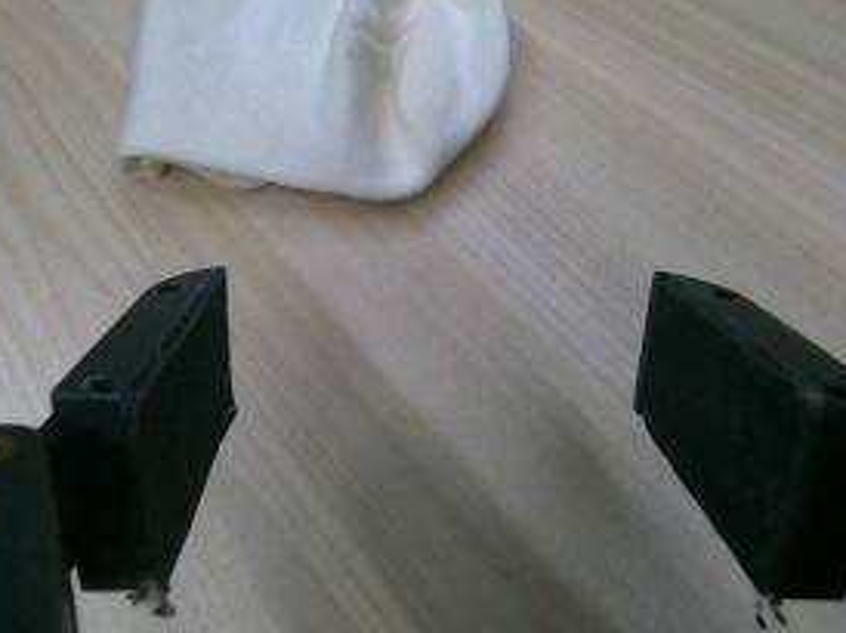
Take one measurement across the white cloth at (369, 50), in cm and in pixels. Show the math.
Real size ≈ 8.4 cm
Endpoints: (144, 21), (509, 69)
Size in pixels = √((509 - 144)² + (69 - 21)²) = 368 px
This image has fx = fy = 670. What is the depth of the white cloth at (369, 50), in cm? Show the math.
Distance from the camera = focal length · real size / size in pixels = 670 · 8.4 / 368 = 15.3 cm
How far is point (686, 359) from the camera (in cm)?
8.6
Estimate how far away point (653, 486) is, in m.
0.119
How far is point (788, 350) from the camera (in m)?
0.072
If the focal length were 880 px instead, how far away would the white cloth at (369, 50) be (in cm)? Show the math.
Distance from the camera = focal length · real size / size in pixels = 880 · 8.4 / 368 = 20.1 cm
